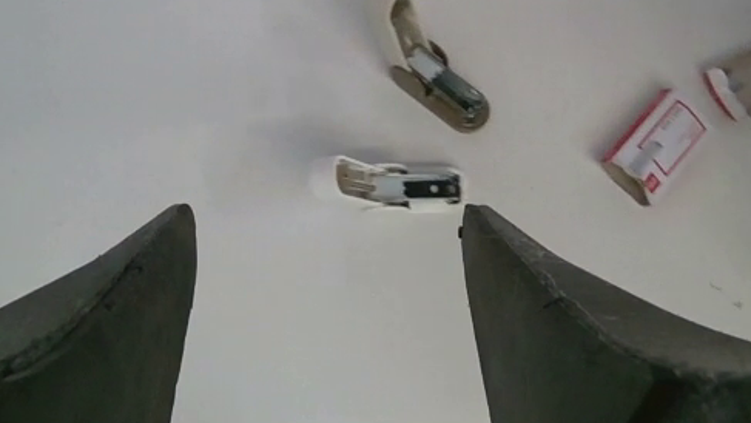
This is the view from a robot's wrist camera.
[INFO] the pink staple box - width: 4.1 cm
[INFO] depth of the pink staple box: 40.1 cm
